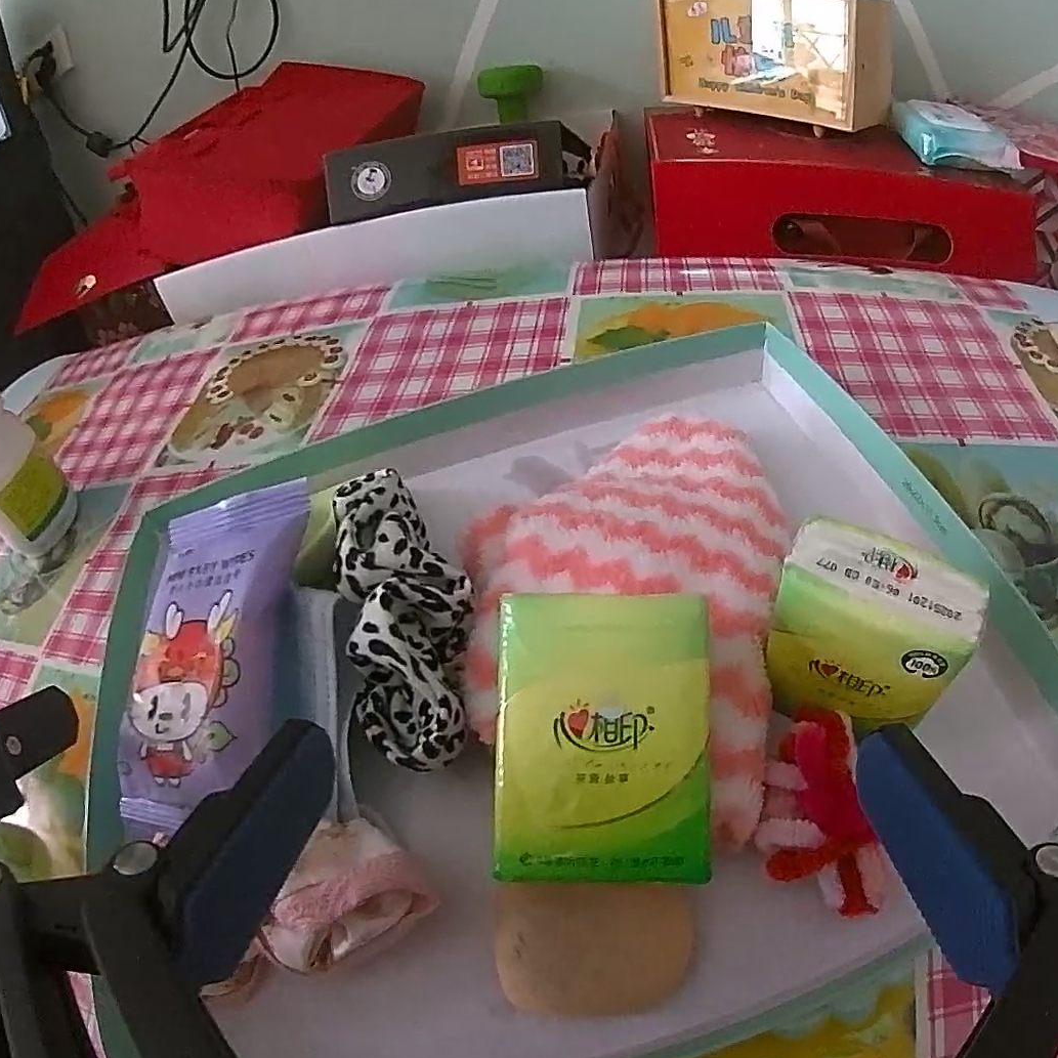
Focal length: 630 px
1. open gripper how much for the green tissue pack at (604,679) in m?
Close to 0.045 metres.
2. Estimate the distance between the camera and the green tissue pack at (604,679). Use m.
It's roughly 0.131 metres from the lens.
